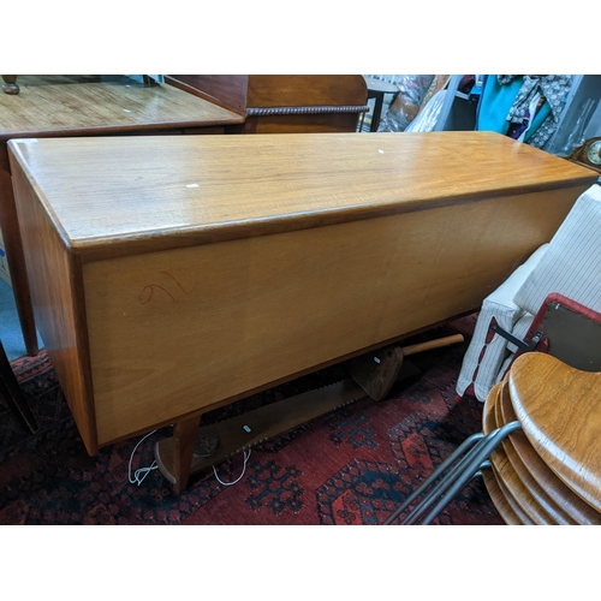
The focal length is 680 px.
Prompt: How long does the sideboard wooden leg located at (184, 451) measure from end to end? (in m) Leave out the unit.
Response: 0.17

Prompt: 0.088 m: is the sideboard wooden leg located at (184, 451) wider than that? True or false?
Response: false

